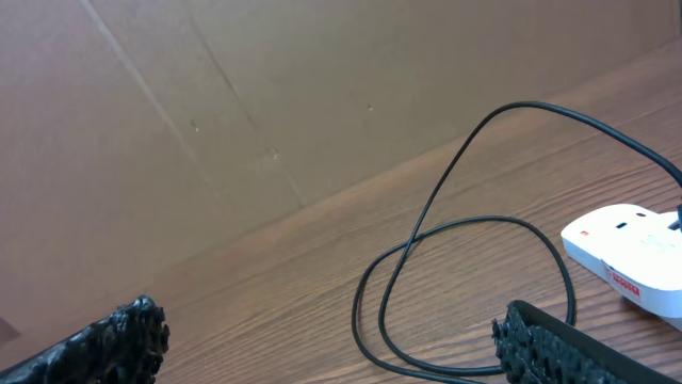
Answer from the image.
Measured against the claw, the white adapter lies right.
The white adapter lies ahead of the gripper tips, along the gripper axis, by 3.7 in.
